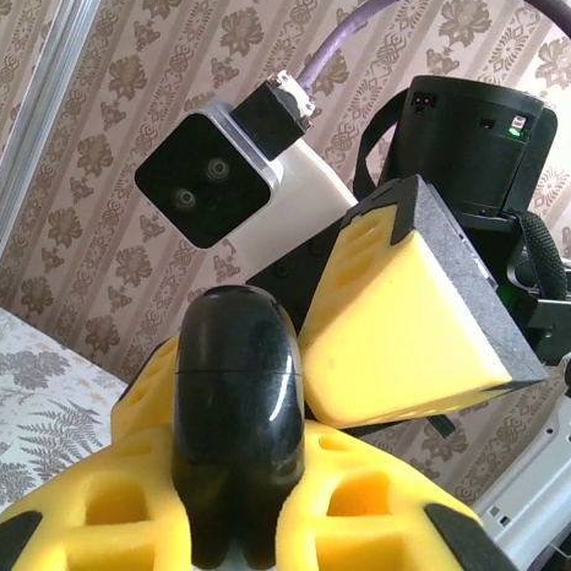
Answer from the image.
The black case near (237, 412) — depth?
approximately 0.066 m
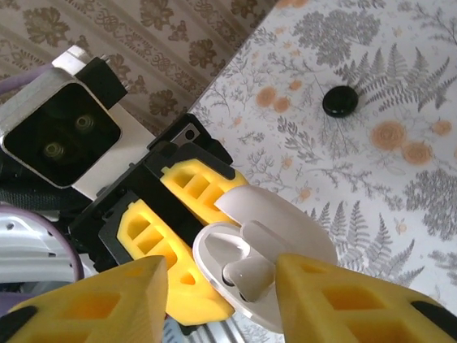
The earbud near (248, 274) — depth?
approximately 0.098 m
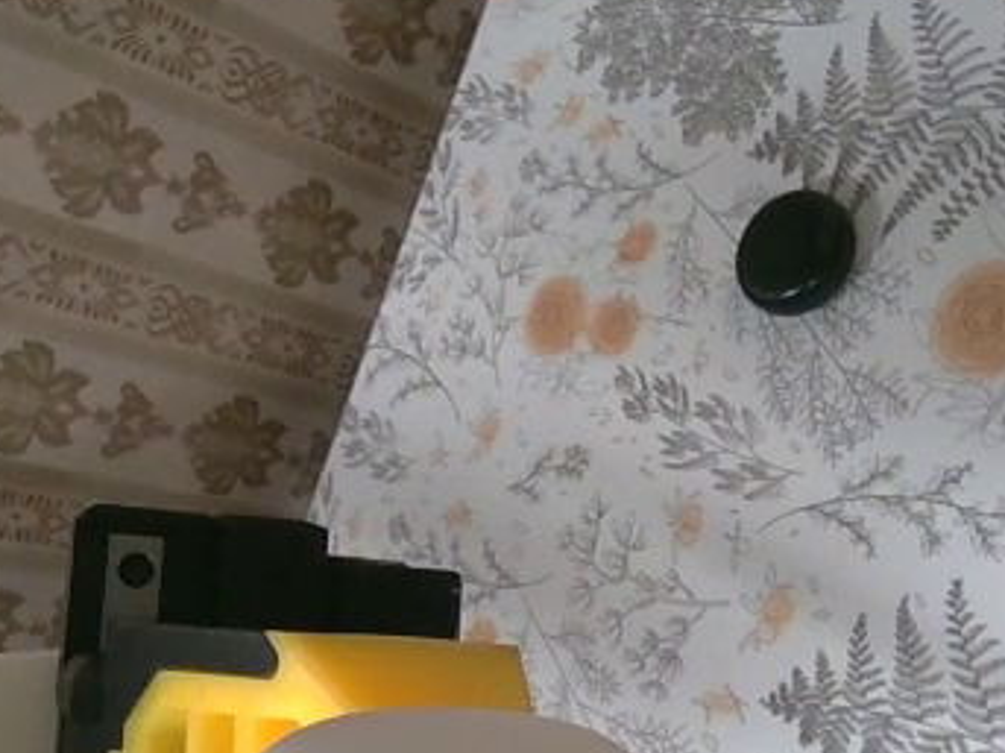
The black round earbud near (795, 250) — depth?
approximately 0.440 m
